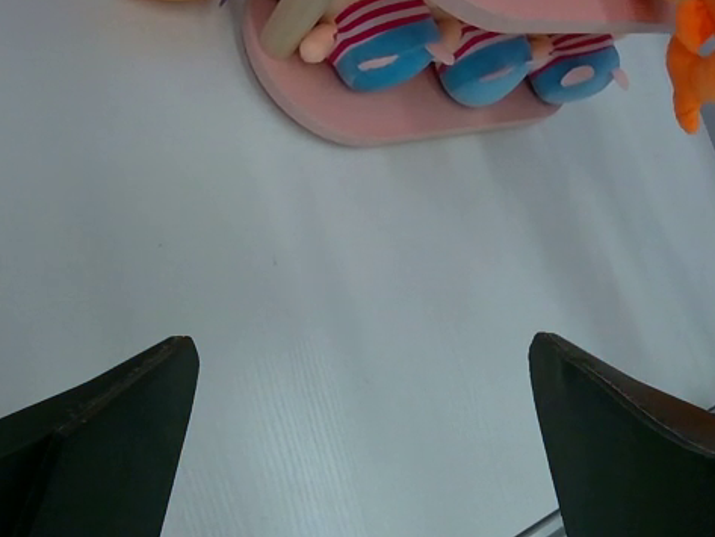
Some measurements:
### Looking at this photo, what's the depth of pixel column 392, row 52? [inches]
Approximately 17.5 inches.

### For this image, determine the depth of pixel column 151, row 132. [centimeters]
Approximately 42.5 centimeters.

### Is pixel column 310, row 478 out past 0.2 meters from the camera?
Yes.

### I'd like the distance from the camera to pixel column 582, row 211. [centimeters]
Approximately 66.4 centimeters.

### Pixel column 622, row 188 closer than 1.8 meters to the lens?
Yes.

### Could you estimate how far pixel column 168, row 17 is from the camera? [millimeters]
Approximately 456 millimeters.

